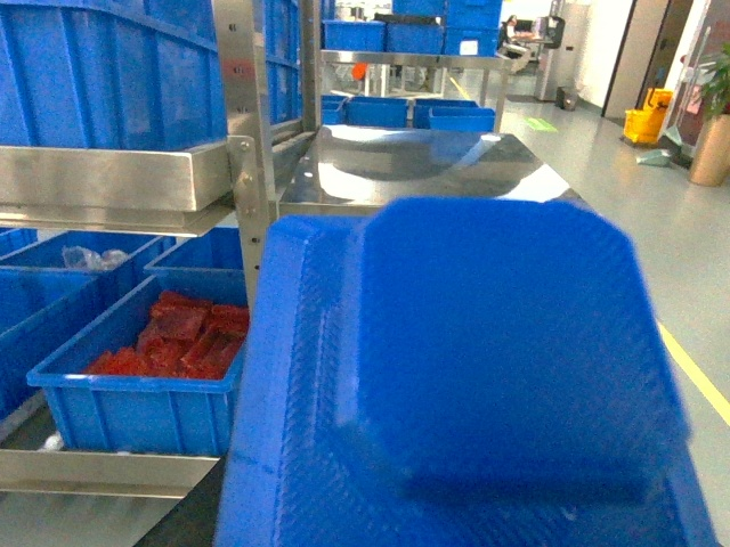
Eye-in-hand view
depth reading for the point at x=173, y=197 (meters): 0.546
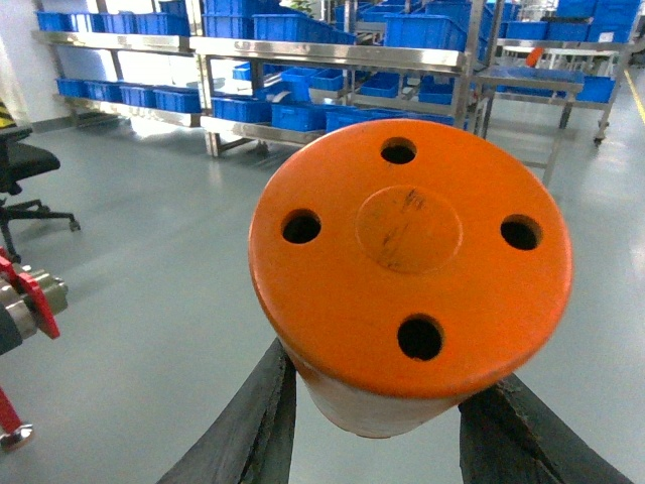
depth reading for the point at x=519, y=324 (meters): 0.063
